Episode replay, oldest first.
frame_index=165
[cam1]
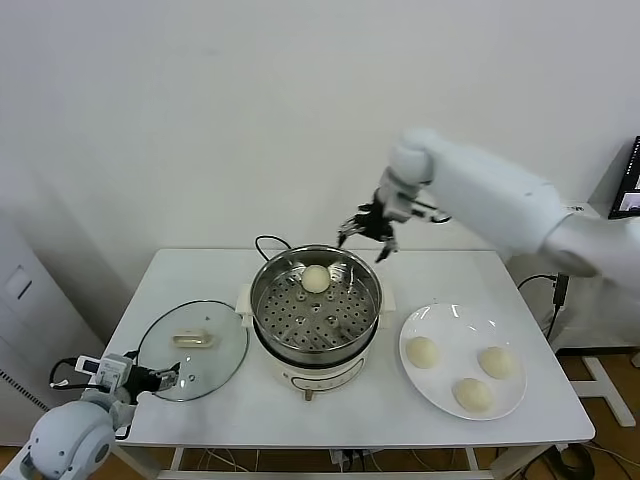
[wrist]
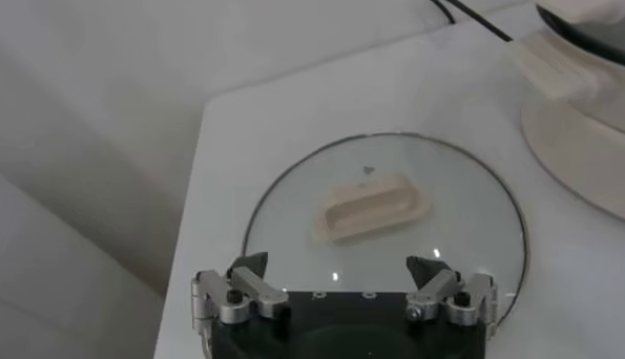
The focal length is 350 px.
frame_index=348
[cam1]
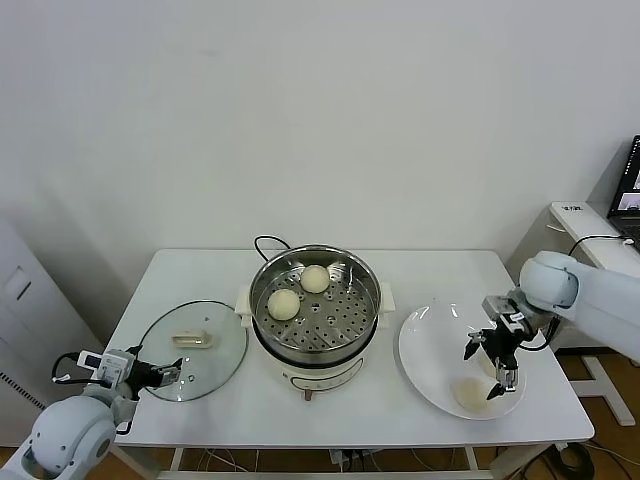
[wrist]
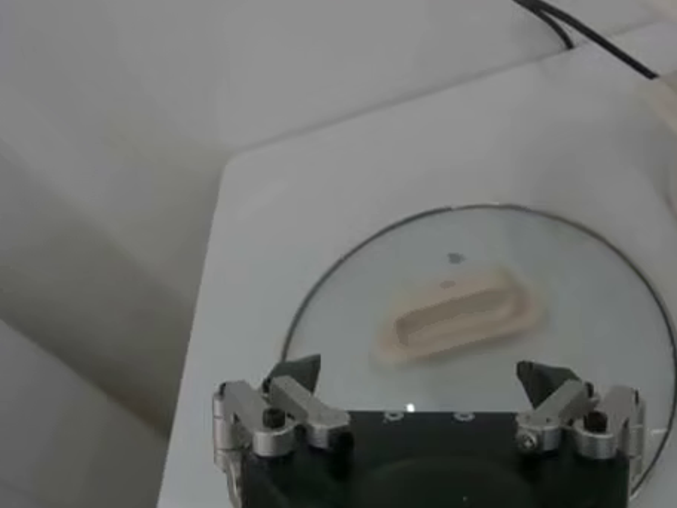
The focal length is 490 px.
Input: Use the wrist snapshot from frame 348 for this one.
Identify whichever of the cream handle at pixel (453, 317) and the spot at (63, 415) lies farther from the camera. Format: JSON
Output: {"value": "spot at (63, 415)"}
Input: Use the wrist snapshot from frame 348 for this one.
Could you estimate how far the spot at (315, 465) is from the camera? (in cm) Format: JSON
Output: {"value_cm": 14.1}
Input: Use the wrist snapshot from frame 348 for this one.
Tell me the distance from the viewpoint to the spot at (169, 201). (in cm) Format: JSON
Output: {"value_cm": 64.7}
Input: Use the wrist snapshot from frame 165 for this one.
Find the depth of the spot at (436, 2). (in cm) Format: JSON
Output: {"value_cm": 53.5}
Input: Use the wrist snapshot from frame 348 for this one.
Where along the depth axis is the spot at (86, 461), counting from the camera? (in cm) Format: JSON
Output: {"value_cm": 64.5}
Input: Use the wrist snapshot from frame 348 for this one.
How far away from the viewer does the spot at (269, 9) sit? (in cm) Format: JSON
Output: {"value_cm": 50.7}
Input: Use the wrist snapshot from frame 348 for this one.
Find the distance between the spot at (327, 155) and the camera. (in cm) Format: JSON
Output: {"value_cm": 56.0}
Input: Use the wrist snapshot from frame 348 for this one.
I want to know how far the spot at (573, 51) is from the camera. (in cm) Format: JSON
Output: {"value_cm": 54.5}
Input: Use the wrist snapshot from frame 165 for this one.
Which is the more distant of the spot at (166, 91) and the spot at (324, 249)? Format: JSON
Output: {"value": "spot at (166, 91)"}
